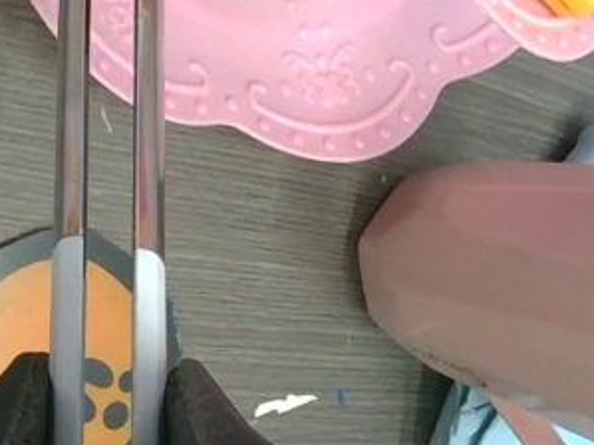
Q1. Please tell me the depth of point x=501, y=187 as seen from the camera. (in centimeters) Round it. Tell me briefly.
A1. Point x=501, y=187 lies at roughly 29 cm from the camera.

Q2. Please tell me the depth of point x=187, y=58 as seen from the camera. (in centimeters) Round it. Tell me briefly.
A2. Point x=187, y=58 lies at roughly 26 cm from the camera.

Q3. Please tell me the depth of point x=519, y=364 as seen from the camera. (in centimeters) Round it. Tell me briefly.
A3. Point x=519, y=364 lies at roughly 27 cm from the camera.

Q4. Please tell me the depth of point x=249, y=203 as seen from the camera. (in centimeters) Round it. Tell me briefly.
A4. Point x=249, y=203 lies at roughly 30 cm from the camera.

Q5. Please tell me the depth of point x=289, y=352 as seen from the camera. (in centimeters) Round it. Tell me briefly.
A5. Point x=289, y=352 lies at roughly 32 cm from the camera.

